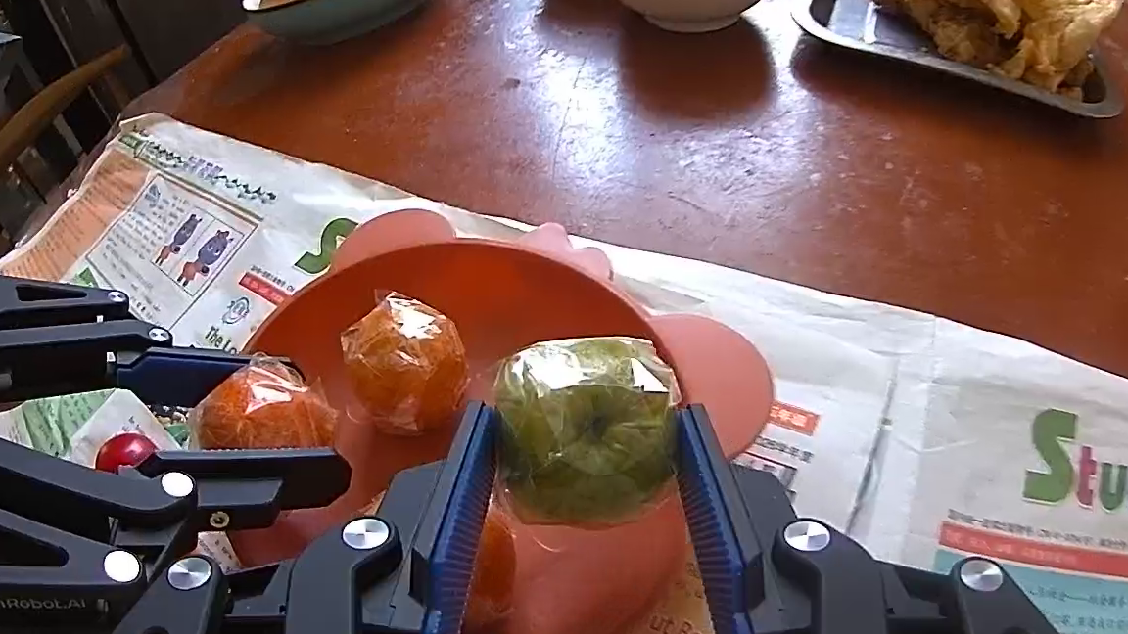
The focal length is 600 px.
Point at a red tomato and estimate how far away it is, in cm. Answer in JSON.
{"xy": [120, 451], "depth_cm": 16.7}
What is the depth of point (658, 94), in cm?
29.3
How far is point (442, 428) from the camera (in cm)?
18.0
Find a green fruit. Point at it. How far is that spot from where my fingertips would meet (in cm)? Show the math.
Where the fingertips would meet: at (589, 439), depth ~ 12.9 cm
Green fruit: at (588, 430), depth ~ 10.2 cm
Forward = object depth - fingertip depth = 10.2 - 12.9 = -2.7 cm
Right of the fingertips ~ 0.0 cm
Down from the fingertips ~ -0.9 cm
Total distance = sqrt(forward**2 + right**2 + down**2) = sqrt((-2.7)**2 + 0.0**2 + (-0.9)**2) = 2.8 cm
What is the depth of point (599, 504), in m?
0.102
